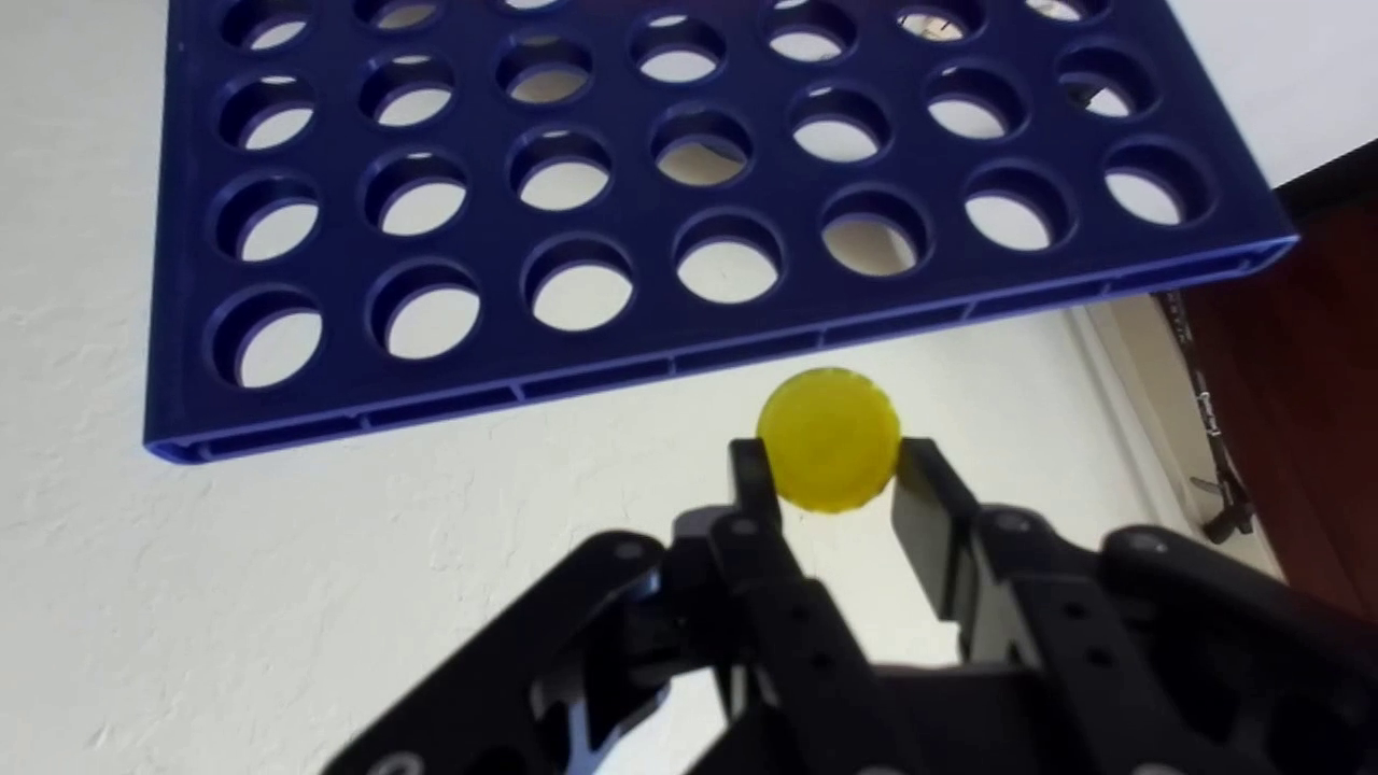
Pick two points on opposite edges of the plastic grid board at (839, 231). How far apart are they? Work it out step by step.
Actual size ≈ 26.0 cm
Edge pixels: (157, 231), (1291, 231)
Apparent size = 1291 - 157 = 1134 px
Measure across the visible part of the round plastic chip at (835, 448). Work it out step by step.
Actual size ≈ 3.0 cm
Edge pixels: (808, 371), (856, 508)
Apparent size = √((856 - 808)² + (508 - 371)²) = 145 px
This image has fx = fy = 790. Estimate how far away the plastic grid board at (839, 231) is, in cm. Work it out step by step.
Depth = focal length · actual size / apparent size = 790 · 26.0 / 1134 = 18.1 cm
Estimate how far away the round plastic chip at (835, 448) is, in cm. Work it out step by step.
Depth = focal length · actual size / apparent size = 790 · 3.0 / 145 = 16.3 cm
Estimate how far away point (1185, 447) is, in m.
1.416
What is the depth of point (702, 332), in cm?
17.3
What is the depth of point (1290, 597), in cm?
10.7
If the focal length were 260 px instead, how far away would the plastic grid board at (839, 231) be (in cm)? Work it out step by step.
Depth = focal length · actual size / apparent size = 260 · 26.0 / 1134 = 6.0 cm
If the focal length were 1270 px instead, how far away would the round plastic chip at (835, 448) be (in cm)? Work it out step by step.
Depth = focal length · actual size / apparent size = 1270 · 3.0 / 145 = 26.3 cm
